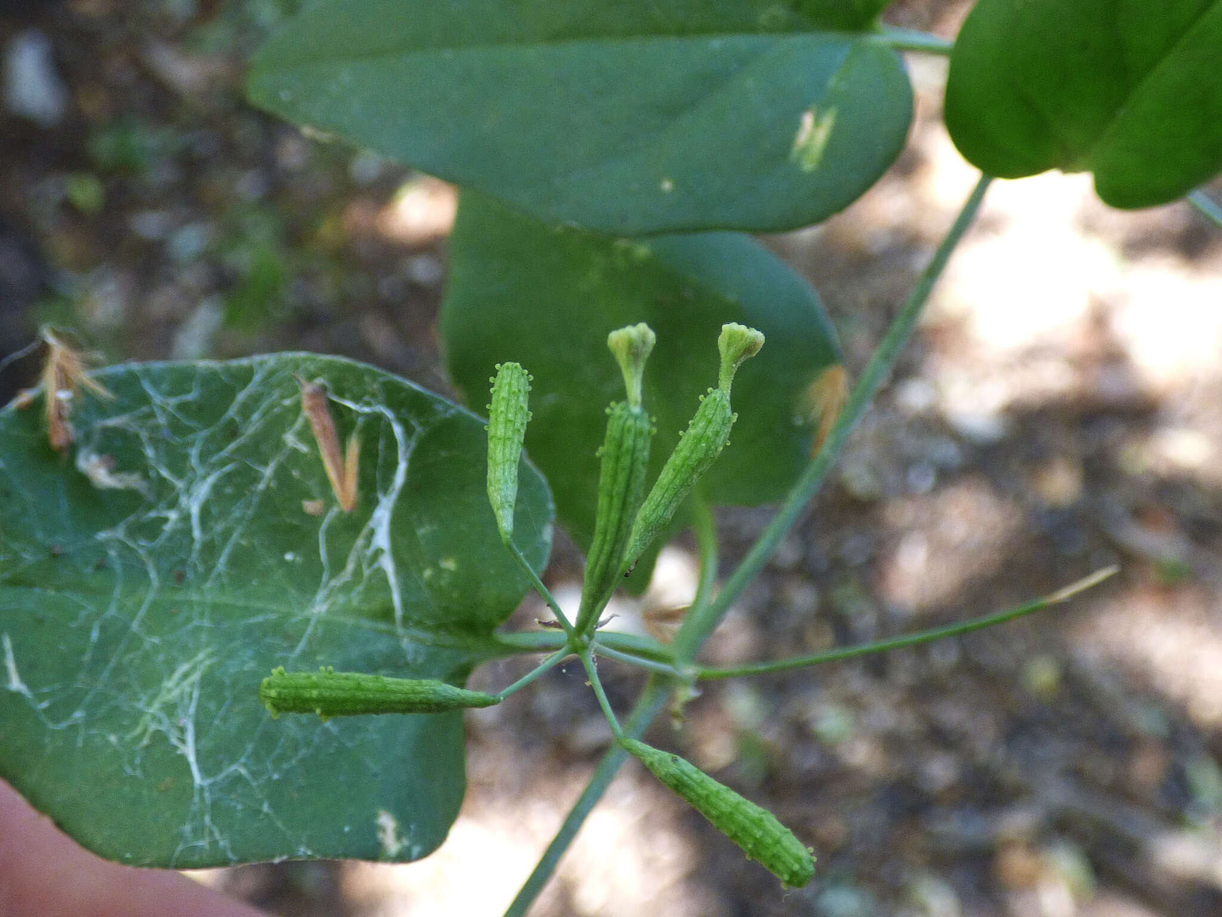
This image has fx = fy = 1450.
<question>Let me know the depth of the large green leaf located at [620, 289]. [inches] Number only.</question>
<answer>3.6</answer>
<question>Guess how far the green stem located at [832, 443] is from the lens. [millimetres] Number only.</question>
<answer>83</answer>
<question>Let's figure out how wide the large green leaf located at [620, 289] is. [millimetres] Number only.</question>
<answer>24</answer>
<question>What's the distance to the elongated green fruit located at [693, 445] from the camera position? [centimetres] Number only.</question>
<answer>6.3</answer>
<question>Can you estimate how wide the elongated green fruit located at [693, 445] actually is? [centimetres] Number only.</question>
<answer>0.2</answer>
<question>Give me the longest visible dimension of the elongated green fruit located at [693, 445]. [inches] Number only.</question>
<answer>0.5</answer>
